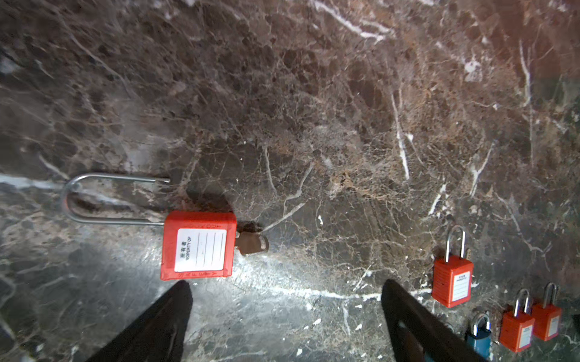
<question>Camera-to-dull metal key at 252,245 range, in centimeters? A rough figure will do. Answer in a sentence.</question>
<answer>The camera is 16cm from the dull metal key at 252,245.</answer>
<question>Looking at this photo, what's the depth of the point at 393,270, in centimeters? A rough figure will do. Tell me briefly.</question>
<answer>Close to 22cm.</answer>
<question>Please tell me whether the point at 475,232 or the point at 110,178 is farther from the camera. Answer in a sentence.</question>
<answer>That would be the point at 475,232.</answer>
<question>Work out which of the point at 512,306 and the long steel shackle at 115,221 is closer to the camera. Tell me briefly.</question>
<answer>The long steel shackle at 115,221, I think.</answer>
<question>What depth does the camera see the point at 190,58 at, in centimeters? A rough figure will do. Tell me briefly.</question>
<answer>Roughly 14cm from the viewpoint.</answer>
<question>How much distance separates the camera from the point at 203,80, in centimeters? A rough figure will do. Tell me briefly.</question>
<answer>About 14cm from the camera.</answer>
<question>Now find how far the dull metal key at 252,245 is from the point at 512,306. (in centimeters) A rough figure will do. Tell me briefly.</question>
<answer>Roughly 44cm in a straight line.</answer>
